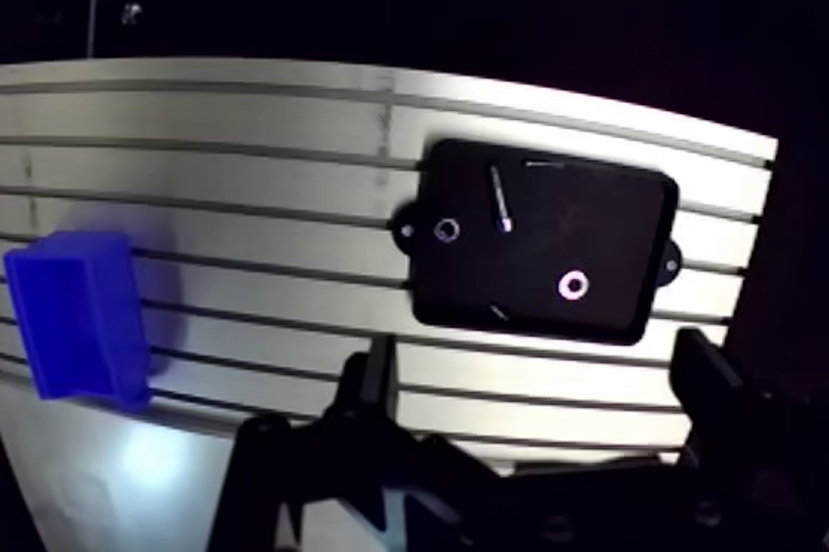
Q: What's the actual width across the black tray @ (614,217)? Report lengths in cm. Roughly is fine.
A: 15
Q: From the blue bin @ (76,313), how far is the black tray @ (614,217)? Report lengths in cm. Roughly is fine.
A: 51
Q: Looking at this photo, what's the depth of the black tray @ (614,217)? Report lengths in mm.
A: 443
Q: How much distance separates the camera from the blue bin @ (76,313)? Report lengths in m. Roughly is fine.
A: 0.48
